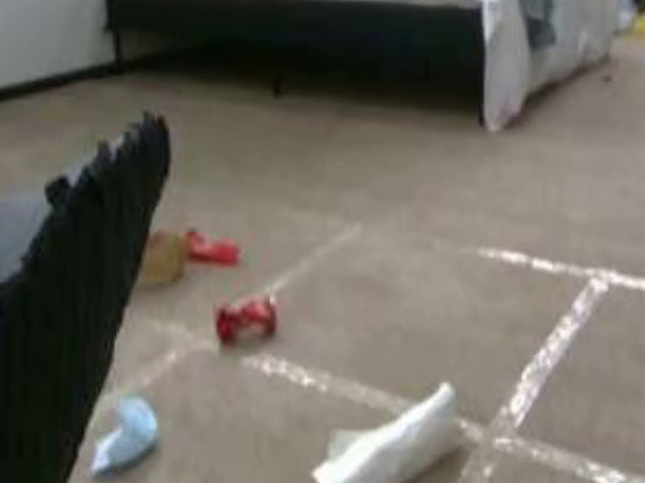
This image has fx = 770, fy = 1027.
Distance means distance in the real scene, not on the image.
- range pixel (x=535, y=3) to pixel (x=289, y=342): 1.82 m.
- range pixel (x=218, y=417) to pixel (x=545, y=102): 2.19 m.
- range pixel (x=579, y=149) to pixel (x=162, y=468): 1.77 m.
- foreground pick, pixel (x=460, y=468) vs pixel (x=579, y=149): Pixel (x=460, y=468).
